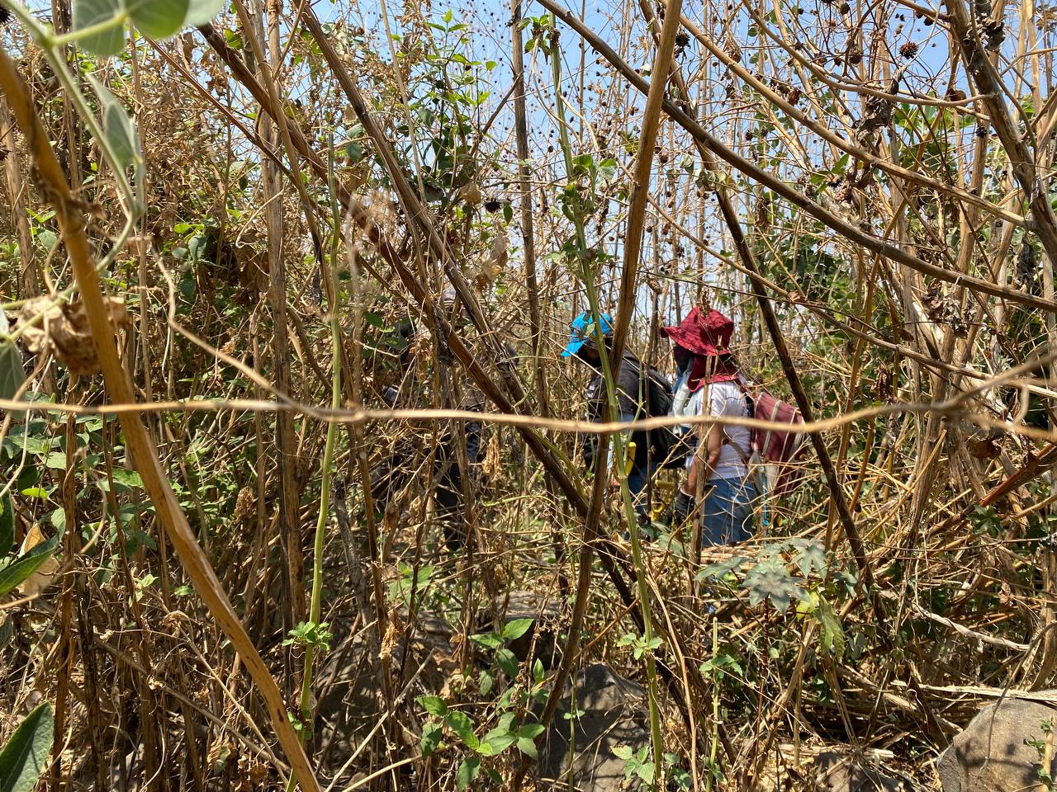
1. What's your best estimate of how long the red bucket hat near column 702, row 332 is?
28 centimetres
